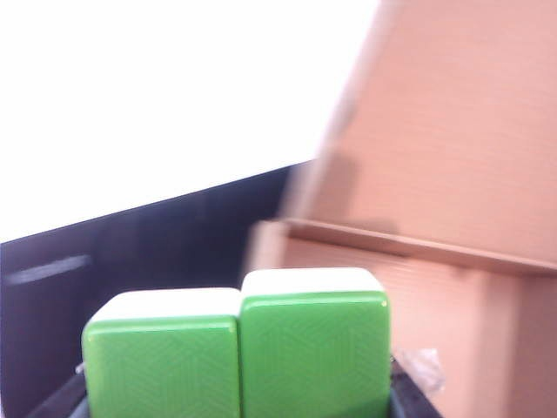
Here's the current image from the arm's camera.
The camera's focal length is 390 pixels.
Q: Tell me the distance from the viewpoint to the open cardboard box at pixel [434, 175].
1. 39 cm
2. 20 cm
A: 2. 20 cm
